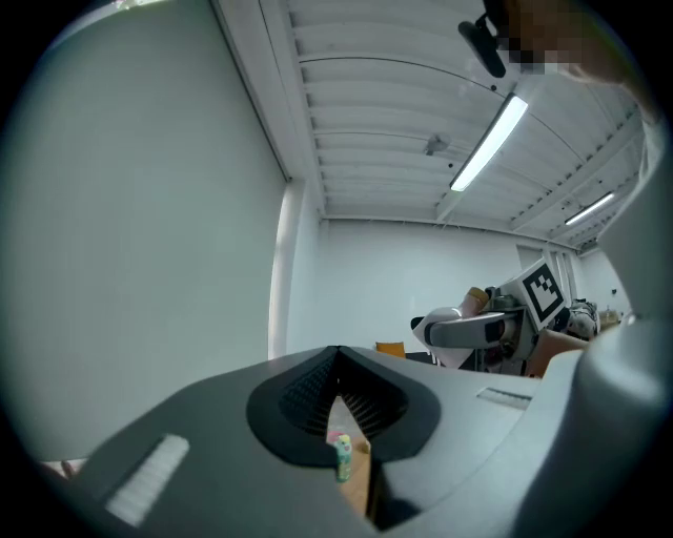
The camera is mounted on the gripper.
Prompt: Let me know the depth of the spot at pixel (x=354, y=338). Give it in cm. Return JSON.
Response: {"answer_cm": 210.1}

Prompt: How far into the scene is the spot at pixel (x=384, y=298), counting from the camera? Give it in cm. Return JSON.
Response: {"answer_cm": 223.6}

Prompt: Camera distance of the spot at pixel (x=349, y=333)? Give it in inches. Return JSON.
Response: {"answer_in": 83.6}

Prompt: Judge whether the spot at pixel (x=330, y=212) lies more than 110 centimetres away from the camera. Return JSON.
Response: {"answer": true}

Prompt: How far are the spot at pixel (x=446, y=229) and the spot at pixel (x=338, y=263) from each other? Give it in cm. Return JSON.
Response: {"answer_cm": 206.0}

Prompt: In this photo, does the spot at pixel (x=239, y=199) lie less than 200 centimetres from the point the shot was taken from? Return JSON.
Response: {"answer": true}

